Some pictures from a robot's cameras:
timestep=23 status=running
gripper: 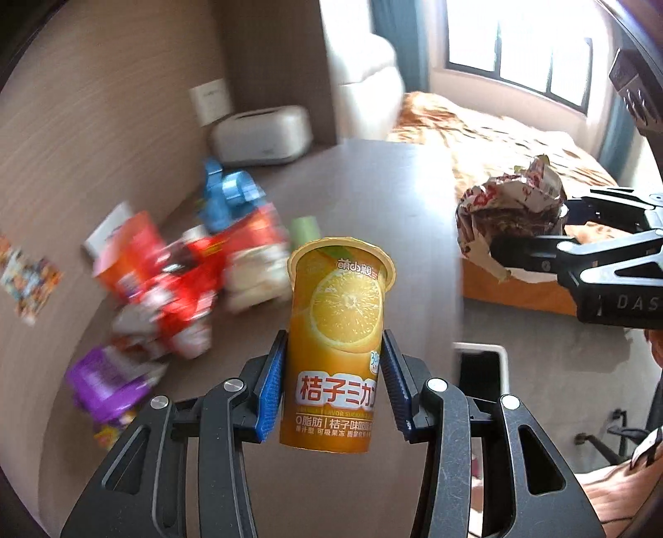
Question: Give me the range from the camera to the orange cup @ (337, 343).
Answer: Roughly 9.4 centimetres.

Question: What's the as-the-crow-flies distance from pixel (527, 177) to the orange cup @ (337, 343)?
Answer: Roughly 14.3 centimetres.

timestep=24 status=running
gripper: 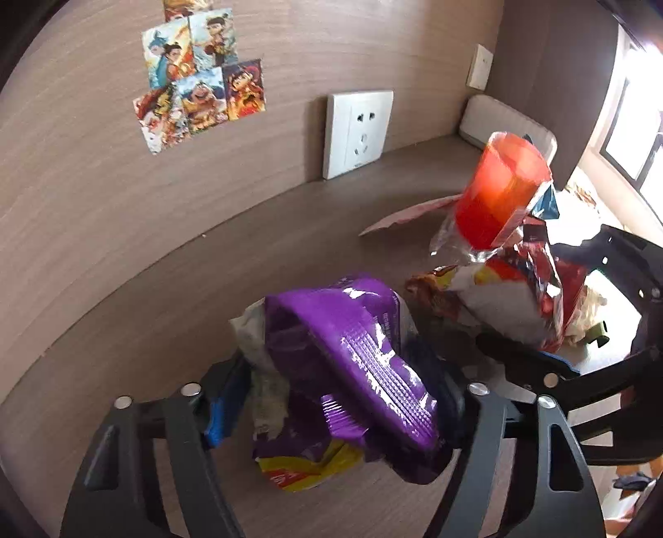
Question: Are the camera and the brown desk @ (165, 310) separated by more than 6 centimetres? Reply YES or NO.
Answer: YES.

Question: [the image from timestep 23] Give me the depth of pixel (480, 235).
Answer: Roughly 12.1 centimetres.

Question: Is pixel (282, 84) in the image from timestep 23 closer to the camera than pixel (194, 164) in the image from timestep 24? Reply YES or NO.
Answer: NO.

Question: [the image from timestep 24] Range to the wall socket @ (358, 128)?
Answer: Roughly 20.9 centimetres.

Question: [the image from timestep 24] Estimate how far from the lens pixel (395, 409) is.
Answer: Roughly 6.6 centimetres.

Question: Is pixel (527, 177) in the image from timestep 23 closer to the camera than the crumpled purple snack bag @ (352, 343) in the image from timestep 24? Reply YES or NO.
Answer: NO.

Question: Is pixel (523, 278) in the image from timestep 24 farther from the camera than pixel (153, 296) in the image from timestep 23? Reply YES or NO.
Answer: NO.

